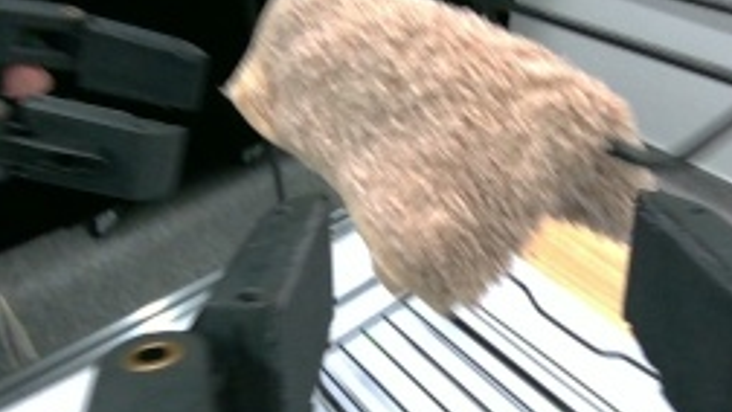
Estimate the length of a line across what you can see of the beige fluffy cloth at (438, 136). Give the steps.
Real size: about 7.0 cm
Edges: (373, 263), (495, 26)
Size in the image = sqrt((495 - 373)^2 + (263 - 26)^2) = 267 px
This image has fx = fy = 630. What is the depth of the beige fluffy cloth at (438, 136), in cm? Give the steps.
Distance = focal length * real size / size in the image = 630 * 7.0 / 267 = 16.5 cm
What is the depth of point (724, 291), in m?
0.077
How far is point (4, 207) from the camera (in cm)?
134.7
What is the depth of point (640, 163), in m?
0.145
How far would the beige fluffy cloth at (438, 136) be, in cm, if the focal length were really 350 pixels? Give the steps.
Distance = focal length * real size / size in the image = 350 * 7.0 / 267 = 9.2 cm
